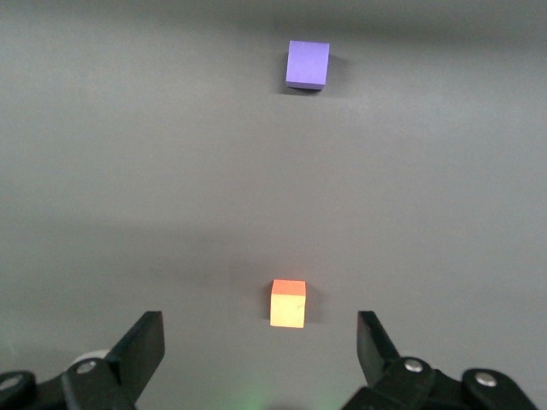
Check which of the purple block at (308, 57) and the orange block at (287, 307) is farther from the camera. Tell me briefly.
I'd go with the orange block.
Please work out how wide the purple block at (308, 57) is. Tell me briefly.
0.060 m, roughly.
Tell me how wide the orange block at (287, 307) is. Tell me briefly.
It's about 0.058 m across.
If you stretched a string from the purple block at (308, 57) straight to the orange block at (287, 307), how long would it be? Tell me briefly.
Straight line: 0.411 m.
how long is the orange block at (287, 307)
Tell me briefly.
Roughly 0.082 m.
